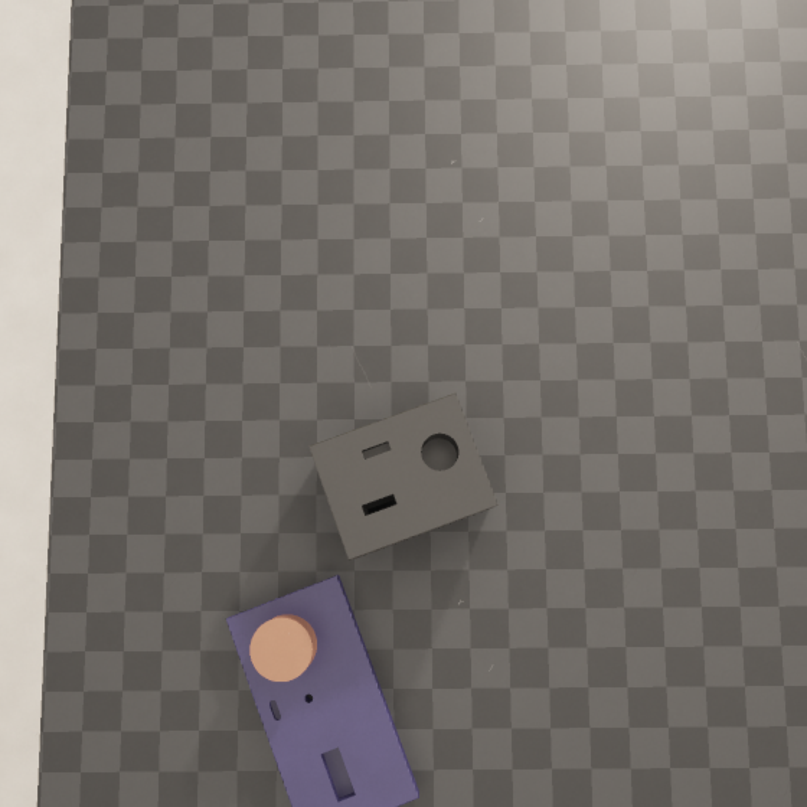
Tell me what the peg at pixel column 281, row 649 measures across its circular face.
About 3.3 cm.
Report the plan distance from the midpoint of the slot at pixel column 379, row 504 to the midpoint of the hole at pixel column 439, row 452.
About 4.2 cm.
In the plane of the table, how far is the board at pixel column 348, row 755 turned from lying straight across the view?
About 69 deg.
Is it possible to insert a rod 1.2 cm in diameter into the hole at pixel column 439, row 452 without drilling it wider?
Yes.
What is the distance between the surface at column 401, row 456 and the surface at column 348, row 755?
About 16.9 cm.
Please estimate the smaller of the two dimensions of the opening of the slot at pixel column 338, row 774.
About 1.0 cm.
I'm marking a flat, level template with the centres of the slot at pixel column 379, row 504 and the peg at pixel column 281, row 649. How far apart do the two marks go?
About 9.2 cm.
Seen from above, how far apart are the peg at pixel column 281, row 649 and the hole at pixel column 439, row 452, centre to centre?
About 13.2 cm.
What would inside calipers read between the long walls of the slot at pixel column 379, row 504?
About 0.6 cm.
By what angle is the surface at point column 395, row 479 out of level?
About 0 deg.
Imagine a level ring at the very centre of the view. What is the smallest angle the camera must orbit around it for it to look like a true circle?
About 8 deg.
